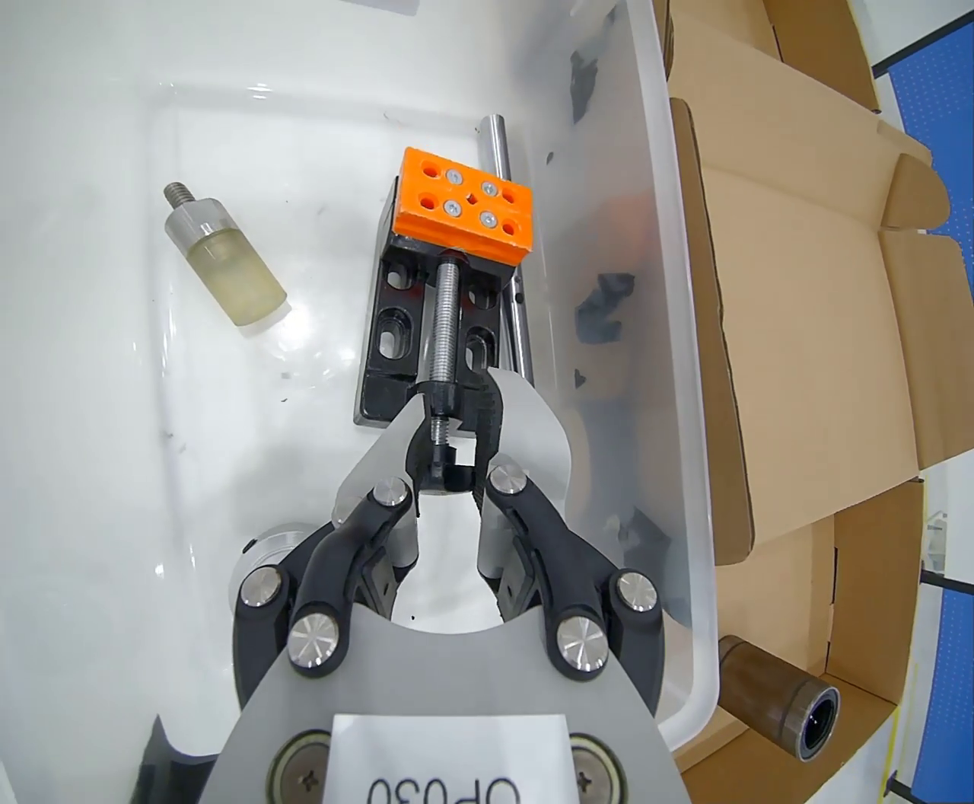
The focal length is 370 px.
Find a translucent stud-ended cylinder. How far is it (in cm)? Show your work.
Position in the image: (228, 265)
Endpoints: (169, 184), (266, 318)
Size in pixels = sqrt((266 - 169)**2 + (318 - 184)**2) = 165 px
Physical size ~ 6.4 cm
Depth = focal length * physical size / size in pixels = 370 * 6.4 / 165 = 14.4 cm
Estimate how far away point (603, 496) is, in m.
0.17
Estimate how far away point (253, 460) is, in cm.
16.6
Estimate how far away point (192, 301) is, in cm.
15.9
